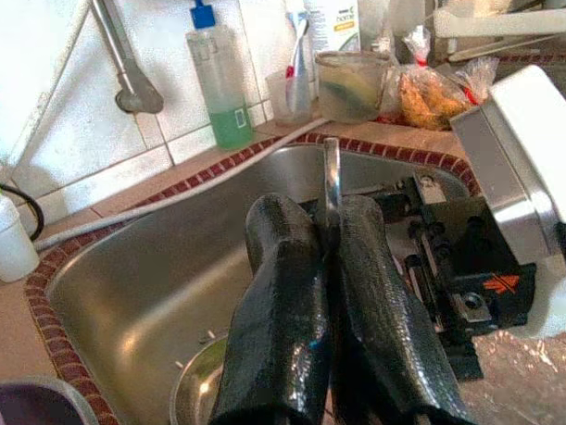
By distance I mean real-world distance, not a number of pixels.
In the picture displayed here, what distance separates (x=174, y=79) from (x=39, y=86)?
17.3cm

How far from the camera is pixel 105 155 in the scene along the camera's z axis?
0.501 metres

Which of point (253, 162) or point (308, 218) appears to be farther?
point (253, 162)

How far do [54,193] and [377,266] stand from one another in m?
0.504

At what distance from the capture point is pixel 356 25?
0.649 metres

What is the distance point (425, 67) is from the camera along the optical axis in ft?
1.715

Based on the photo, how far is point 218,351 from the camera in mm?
403

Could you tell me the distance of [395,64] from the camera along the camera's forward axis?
543 millimetres

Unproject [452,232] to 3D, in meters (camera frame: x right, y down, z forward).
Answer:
(0.066, 0.008, 0.143)

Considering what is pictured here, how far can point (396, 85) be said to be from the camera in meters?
0.533

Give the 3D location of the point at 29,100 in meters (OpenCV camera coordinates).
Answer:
(-0.291, -0.129, 0.429)

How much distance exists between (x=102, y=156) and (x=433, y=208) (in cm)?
46.6

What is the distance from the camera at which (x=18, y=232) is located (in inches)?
14.54

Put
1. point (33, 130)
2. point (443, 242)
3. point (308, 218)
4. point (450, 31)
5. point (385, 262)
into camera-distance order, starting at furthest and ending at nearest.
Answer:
point (450, 31) → point (33, 130) → point (443, 242) → point (308, 218) → point (385, 262)

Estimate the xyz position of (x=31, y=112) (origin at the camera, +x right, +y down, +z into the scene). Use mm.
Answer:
(-289, -115, 429)

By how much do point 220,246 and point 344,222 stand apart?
468 mm

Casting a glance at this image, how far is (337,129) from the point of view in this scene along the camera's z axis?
22.63 inches

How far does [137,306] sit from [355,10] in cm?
58.2

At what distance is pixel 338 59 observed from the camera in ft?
1.857

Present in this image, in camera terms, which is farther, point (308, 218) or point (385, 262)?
point (308, 218)

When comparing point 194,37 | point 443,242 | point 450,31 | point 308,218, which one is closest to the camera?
point 308,218

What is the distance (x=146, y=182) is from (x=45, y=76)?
6.82 inches

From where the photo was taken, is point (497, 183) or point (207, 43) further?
point (207, 43)
